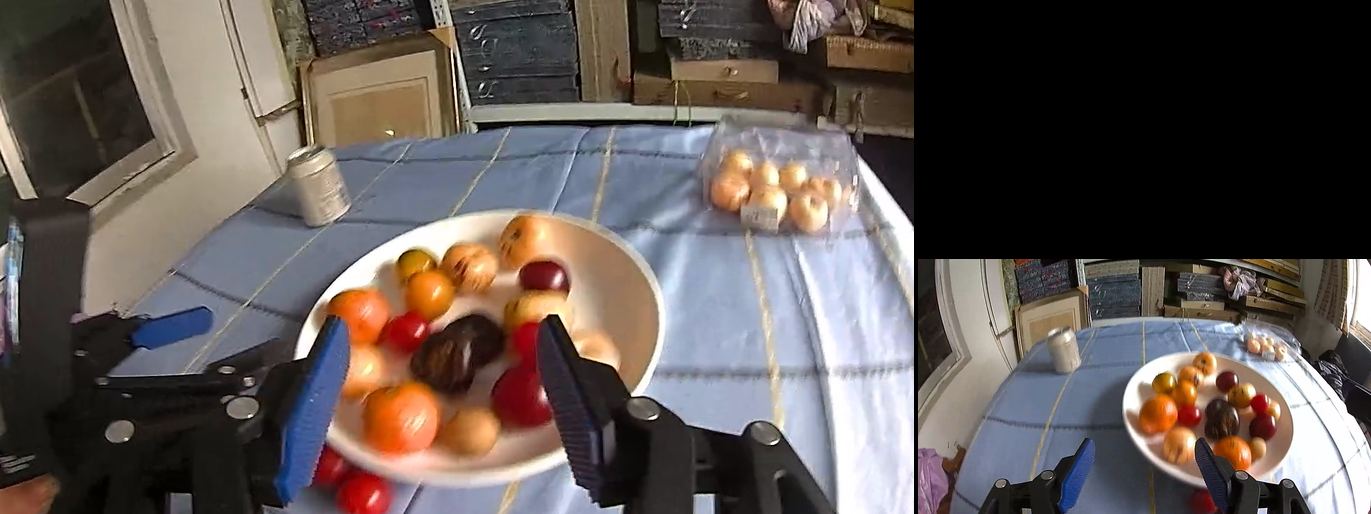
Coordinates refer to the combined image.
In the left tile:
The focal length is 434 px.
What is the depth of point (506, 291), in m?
0.346
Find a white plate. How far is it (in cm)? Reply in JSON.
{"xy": [643, 317], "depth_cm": 26.0}
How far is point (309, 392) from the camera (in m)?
0.088
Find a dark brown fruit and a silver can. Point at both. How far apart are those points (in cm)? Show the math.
Dark brown fruit: pixel (457, 354), depth ≈ 25.6 cm
Silver can: pixel (318, 183), depth ≈ 50.4 cm
Offset across the image ≈ 19.8 cm
Depth offset = 50.4 − 25.6 = 24.8 cm
Straight-line distance = √(offset across the image² + depth offset²) = √(19.8² + 24.8²) = 31.7 cm
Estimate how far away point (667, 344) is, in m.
0.264
